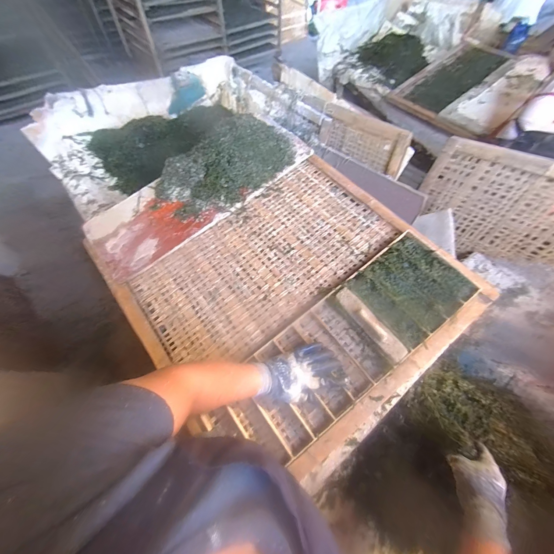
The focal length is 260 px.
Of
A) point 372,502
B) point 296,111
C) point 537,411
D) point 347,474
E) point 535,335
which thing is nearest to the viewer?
point 372,502

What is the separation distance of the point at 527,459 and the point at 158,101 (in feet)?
6.743

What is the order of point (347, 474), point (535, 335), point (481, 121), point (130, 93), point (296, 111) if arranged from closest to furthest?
1. point (347, 474)
2. point (535, 335)
3. point (296, 111)
4. point (130, 93)
5. point (481, 121)

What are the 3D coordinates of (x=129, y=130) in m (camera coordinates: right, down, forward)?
(-0.715, -0.706, 1.243)

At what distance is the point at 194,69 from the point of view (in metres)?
1.362

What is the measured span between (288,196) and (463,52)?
7.188 ft

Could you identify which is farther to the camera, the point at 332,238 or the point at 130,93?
the point at 130,93

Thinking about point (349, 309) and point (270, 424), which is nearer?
point (270, 424)

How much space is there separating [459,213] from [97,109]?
1.726m

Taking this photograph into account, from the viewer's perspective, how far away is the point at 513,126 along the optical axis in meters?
1.199

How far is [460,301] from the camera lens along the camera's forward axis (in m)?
0.640

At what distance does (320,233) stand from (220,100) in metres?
1.292

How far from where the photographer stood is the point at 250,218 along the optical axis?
84.8cm

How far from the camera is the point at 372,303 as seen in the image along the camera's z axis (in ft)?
2.162

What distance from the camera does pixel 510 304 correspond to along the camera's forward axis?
86.9 cm

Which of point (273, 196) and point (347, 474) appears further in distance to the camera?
point (273, 196)

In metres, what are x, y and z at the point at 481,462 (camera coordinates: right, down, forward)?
(0.389, 0.352, 0.489)

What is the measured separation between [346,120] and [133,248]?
38.16 inches

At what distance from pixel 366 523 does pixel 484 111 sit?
2032 mm

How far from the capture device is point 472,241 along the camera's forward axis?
94.5 cm

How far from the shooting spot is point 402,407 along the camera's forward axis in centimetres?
66.8

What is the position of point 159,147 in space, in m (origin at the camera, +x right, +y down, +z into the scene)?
(-0.577, -0.639, 1.266)

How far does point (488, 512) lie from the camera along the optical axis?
0.427m
